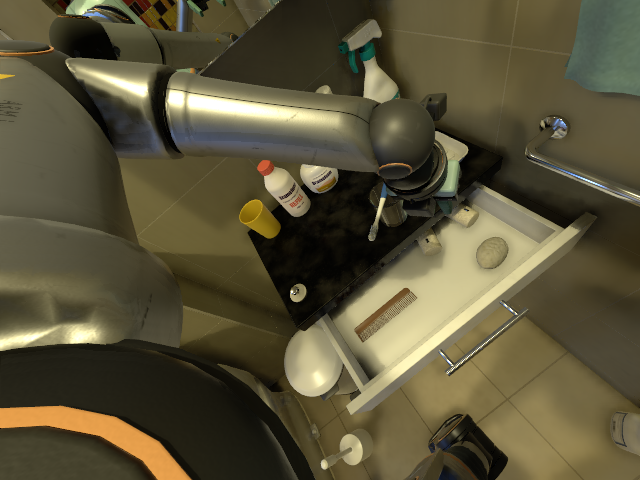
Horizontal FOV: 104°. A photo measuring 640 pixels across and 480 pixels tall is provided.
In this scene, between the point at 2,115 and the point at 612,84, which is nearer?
the point at 2,115

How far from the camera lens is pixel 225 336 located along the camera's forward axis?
86.4 cm

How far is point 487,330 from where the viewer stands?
3.489ft

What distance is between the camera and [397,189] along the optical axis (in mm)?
292

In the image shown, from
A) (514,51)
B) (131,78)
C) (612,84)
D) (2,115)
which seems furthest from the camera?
(514,51)

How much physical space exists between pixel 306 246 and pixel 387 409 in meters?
0.892

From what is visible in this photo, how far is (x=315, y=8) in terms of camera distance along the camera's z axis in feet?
1.694

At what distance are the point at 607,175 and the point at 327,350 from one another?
33.44 inches

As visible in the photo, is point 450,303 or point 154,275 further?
point 450,303

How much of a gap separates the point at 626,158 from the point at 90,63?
634 mm

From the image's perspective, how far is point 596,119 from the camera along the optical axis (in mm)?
362

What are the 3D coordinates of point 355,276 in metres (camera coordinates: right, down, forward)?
(0.078, 0.080, 0.556)

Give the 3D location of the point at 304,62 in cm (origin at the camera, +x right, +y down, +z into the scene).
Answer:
(-3.5, -39.9, 56.9)

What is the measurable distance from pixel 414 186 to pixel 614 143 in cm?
35.4

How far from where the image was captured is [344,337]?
2.148ft

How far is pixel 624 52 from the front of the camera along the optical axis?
0.241 m

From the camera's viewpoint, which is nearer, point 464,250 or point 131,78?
point 131,78

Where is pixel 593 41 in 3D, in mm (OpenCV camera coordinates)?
(270, -196, 249)

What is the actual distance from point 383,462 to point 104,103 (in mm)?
1352

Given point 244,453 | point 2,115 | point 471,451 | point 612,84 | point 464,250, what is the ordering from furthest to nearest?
point 464,250
point 471,451
point 612,84
point 2,115
point 244,453

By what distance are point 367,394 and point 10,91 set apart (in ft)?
1.855

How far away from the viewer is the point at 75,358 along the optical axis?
4.4 cm

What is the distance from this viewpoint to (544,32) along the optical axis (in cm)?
34.2
